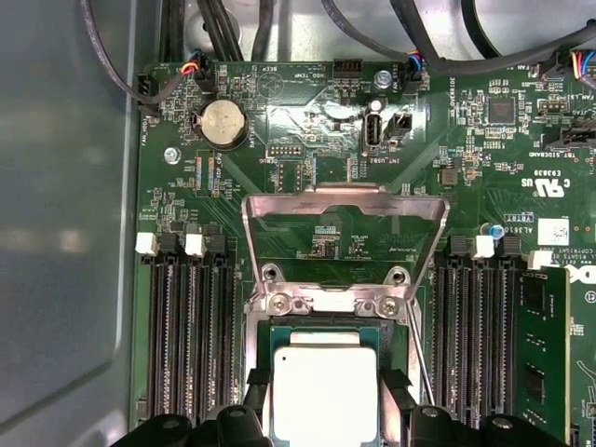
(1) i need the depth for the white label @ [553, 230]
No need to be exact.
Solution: 0.16 metres
